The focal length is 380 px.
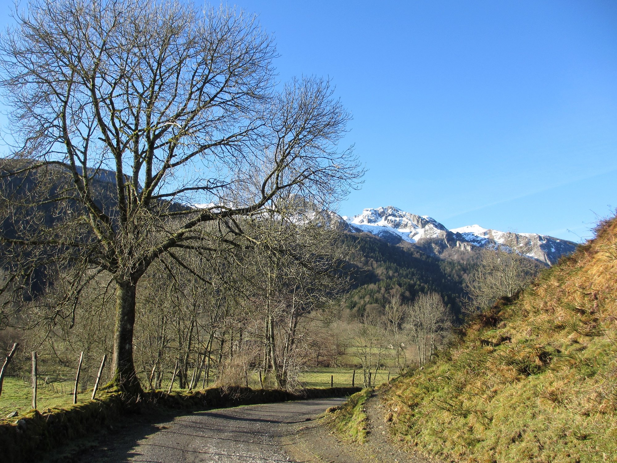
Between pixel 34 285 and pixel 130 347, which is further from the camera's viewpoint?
pixel 34 285

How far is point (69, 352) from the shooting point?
20891mm

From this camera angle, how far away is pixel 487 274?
33500mm

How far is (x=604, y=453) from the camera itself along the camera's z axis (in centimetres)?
401

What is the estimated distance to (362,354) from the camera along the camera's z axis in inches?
1542

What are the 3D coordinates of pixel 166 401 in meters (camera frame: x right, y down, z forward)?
(-3.99, 4.75, 10.70)

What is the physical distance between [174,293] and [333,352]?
26896mm

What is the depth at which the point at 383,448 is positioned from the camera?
657cm

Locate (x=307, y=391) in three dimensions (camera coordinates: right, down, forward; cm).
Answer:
(-4, 909, 2178)

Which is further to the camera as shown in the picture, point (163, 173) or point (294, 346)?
point (294, 346)

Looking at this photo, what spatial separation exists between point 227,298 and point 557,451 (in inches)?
315

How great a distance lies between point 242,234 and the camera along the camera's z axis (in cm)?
933

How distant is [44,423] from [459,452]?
641 centimetres

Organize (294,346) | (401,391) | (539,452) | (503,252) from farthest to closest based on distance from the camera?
1. (503,252)
2. (294,346)
3. (401,391)
4. (539,452)

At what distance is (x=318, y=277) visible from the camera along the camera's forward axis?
9.48 meters

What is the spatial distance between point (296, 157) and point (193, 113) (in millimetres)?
2617

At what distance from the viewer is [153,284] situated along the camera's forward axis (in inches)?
543

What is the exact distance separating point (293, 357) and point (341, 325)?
28567 millimetres

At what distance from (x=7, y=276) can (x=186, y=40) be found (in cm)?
673

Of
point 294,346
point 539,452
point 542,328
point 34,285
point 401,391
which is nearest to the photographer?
point 539,452

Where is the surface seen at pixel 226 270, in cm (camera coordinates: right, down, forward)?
(-237, 112, 1104)

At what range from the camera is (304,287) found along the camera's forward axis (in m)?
9.35
